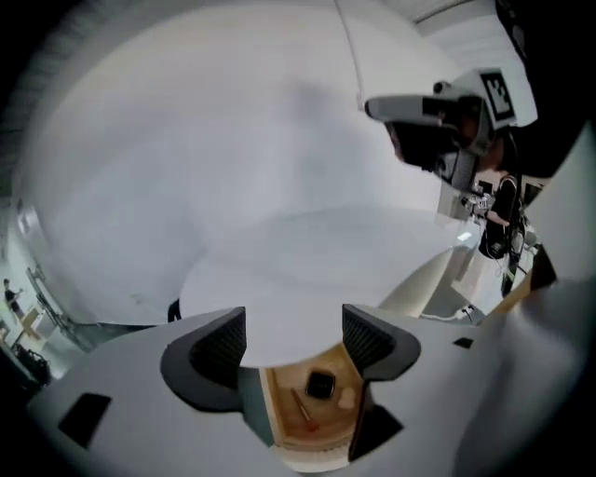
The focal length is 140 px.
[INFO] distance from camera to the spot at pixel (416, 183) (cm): 82.9
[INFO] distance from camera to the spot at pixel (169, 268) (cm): 64.6
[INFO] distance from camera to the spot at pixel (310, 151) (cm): 59.6
